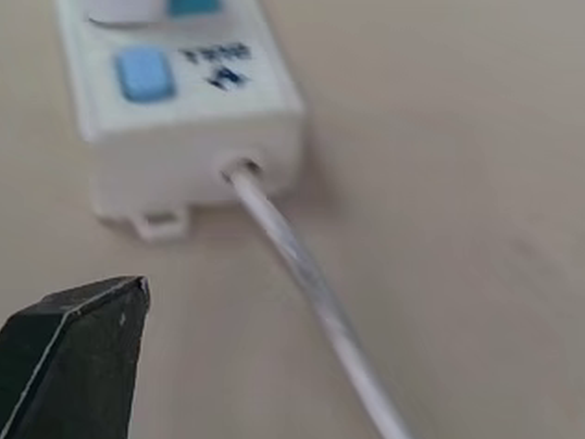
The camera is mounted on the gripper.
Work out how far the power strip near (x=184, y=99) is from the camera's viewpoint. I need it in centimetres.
It's roughly 20.1 cm from the lens.
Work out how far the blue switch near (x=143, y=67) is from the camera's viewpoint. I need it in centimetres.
It's roughly 20.1 cm from the lens.
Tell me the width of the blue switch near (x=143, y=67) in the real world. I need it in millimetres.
It's about 14 mm across.
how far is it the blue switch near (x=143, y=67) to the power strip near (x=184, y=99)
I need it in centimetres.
Estimated: 1.4 cm.
